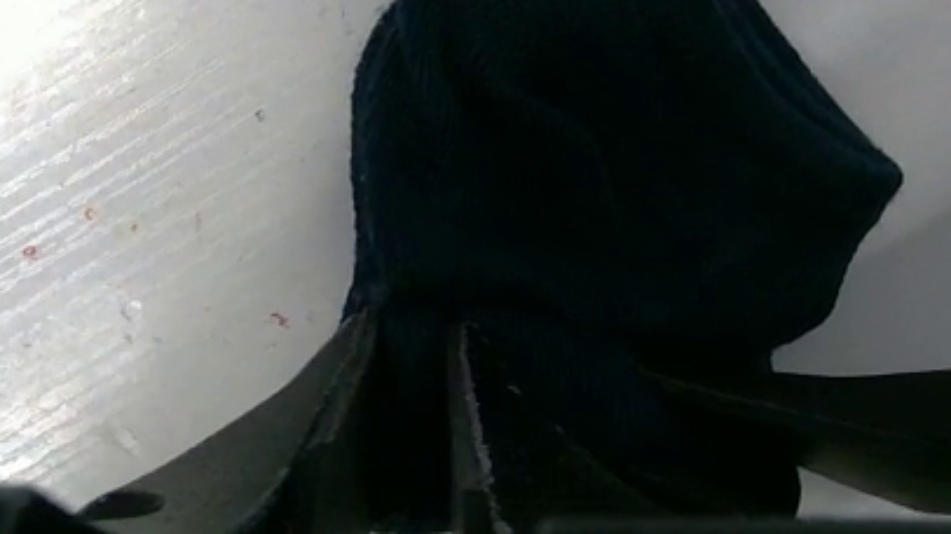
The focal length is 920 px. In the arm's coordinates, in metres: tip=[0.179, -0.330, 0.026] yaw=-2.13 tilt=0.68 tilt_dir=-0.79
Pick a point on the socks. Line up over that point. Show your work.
Socks: at (607, 134)
Where the gripper would land: (414, 339)
Gap right in the picture ~ 0.034 m
Gap up in the picture ~ 0.033 m
Picture right, in the arm's axes = (cos(yaw), sin(yaw)) = (cos(-2.13), sin(-2.13)) = (-0.531, -0.848)
Picture up, in the arm's axes = (-sin(yaw), cos(yaw)) = (0.848, -0.531)
Move = gap right * picture right + gap up * picture up = 0.034 * (-0.531, -0.848) + 0.033 * (0.848, -0.531) = (0.010, -0.046) m
Target = tip + move = (0.179, -0.330) + (0.010, -0.046) = (0.189, -0.376) m
Length of the move = sqrt(0.010**2 + (-0.046)**2) = 0.047 m
Lined up before moving (within 0.02 m)? 0.047 >= 0.02, so no
